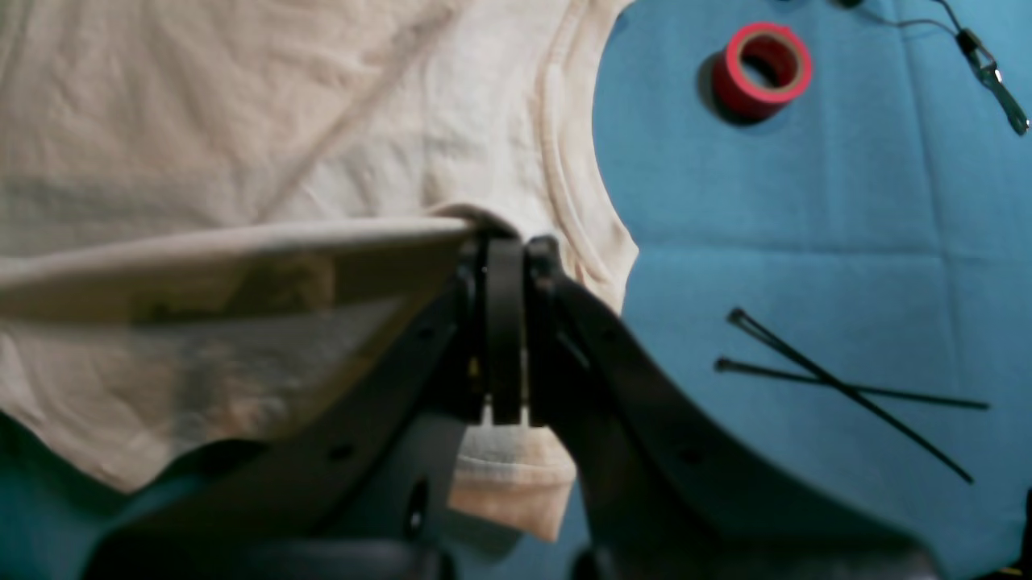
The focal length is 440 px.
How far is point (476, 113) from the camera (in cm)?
21.1
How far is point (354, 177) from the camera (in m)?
0.199
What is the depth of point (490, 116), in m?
0.214
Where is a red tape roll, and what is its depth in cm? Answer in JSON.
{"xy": [764, 45], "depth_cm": 23.9}
